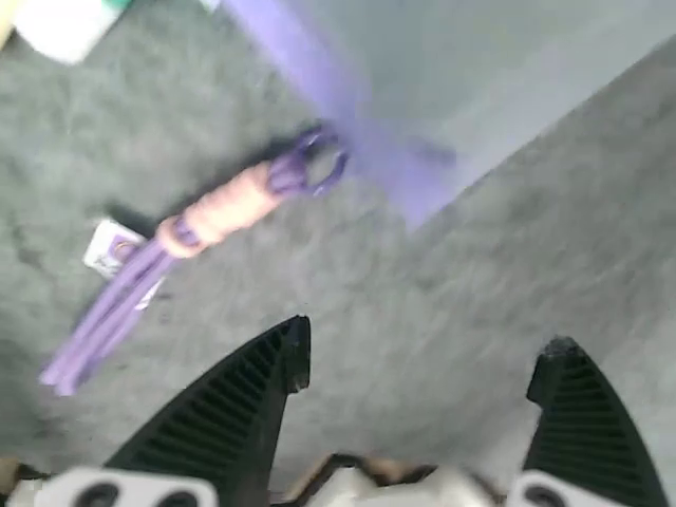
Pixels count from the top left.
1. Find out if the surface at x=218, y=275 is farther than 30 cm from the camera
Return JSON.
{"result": false}
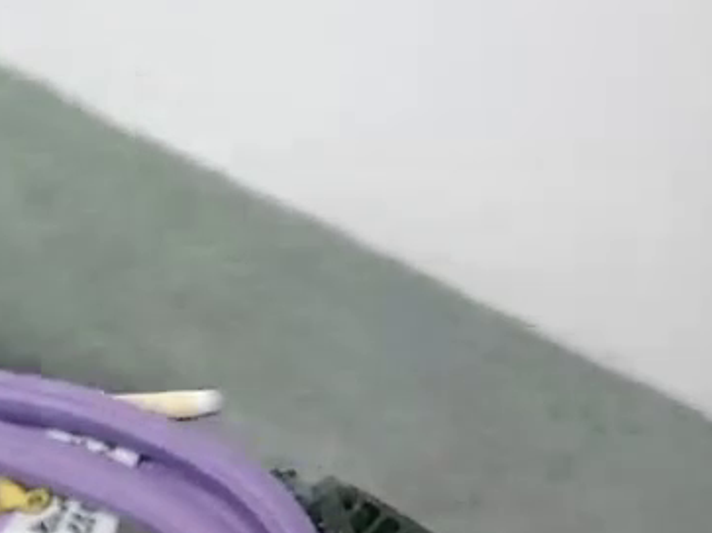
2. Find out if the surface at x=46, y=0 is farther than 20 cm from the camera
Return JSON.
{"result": true}
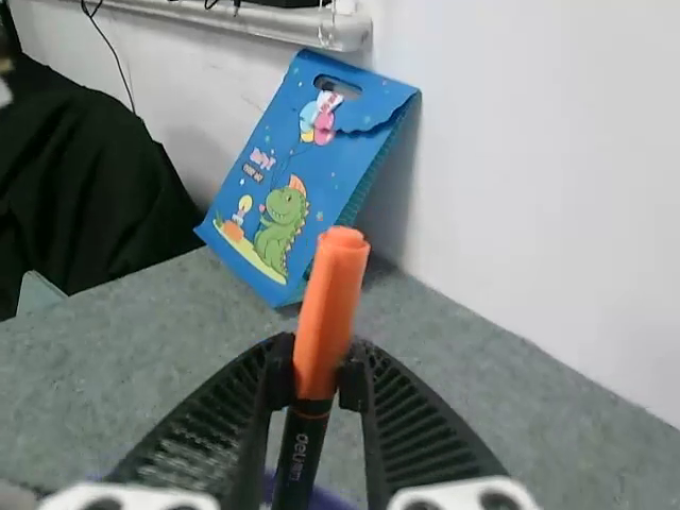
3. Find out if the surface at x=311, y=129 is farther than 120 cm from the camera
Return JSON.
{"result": false}
